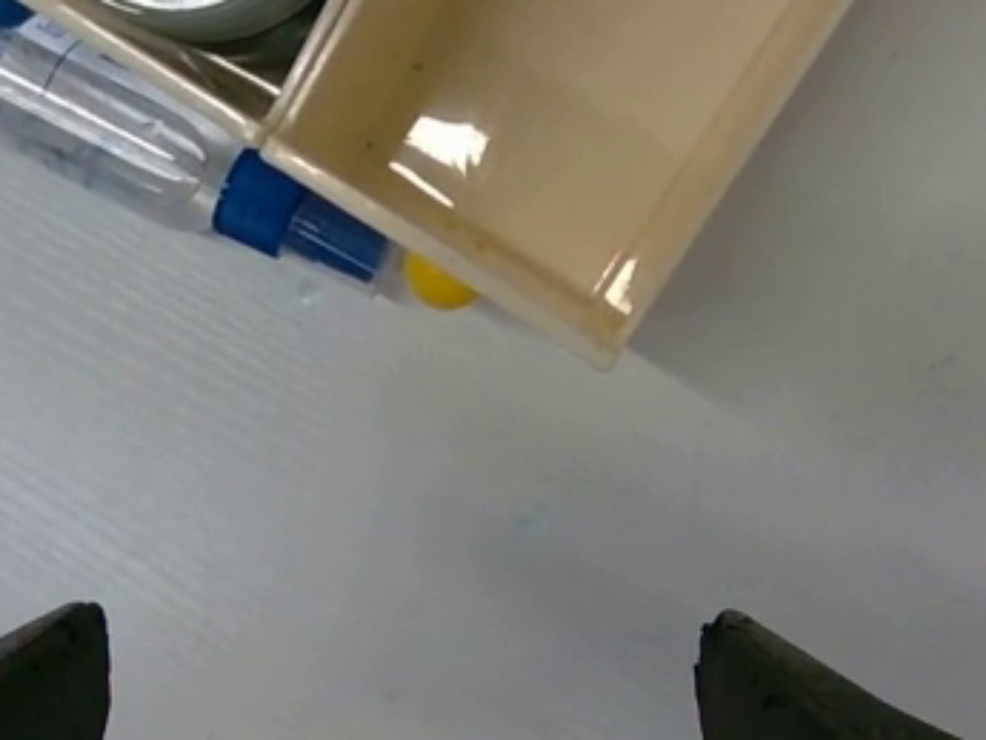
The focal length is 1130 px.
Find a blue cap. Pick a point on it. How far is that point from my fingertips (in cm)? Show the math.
Where the fingertips would meet: at (398, 633), depth ≈ 14.9 cm
Blue cap: at (267, 210), depth ≈ 24.7 cm
Ahead = object depth - fingertip depth = 24.7 - 14.9 = 9.8 cm
Right of the fingertips ≈ -3.3 cm
Down from the fingertips ≈ -8.1 cm
Distance = √(ahead² + right² + down²) = √(9.8² + (-3.3)² + (-8.1)²) = 13.1 cm
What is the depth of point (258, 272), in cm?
27.7
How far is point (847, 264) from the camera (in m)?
0.27
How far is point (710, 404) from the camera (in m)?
0.28
